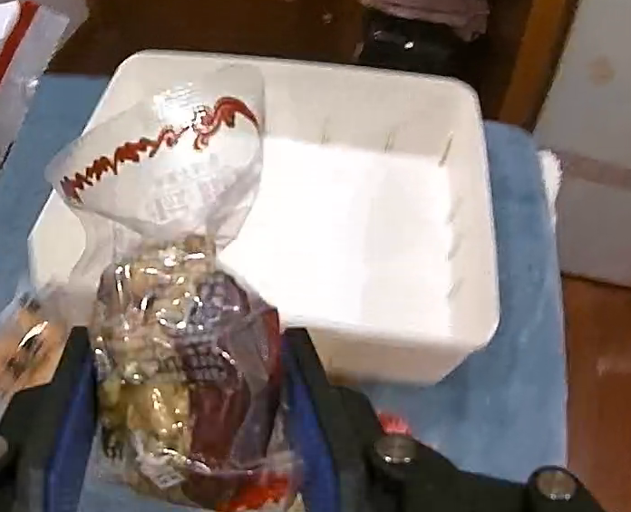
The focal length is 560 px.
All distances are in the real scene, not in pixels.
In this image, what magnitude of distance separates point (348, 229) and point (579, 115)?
2.163 ft

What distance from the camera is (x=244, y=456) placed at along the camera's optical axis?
0.098 meters

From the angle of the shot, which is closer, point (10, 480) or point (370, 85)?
point (10, 480)

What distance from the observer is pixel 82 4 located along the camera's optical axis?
156.7 centimetres

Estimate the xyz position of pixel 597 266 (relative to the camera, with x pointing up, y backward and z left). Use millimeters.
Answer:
(-42, -1211, -680)

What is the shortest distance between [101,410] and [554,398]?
376 mm

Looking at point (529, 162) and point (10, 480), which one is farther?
point (529, 162)

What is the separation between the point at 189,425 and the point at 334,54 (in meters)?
1.647

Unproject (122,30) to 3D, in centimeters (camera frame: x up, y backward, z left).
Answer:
(75.6, -166.4, 62.5)

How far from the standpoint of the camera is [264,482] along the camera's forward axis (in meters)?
0.097

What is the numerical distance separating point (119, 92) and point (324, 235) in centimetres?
21.3

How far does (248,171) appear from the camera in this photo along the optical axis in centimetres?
12.9

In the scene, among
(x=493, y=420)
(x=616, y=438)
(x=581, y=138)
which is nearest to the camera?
(x=493, y=420)

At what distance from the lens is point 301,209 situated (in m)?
0.472

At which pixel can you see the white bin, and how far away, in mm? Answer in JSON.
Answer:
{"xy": [368, 227], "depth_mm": 465}

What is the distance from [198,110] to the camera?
127mm

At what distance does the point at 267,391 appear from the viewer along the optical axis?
10.7cm

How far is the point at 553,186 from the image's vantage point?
536mm
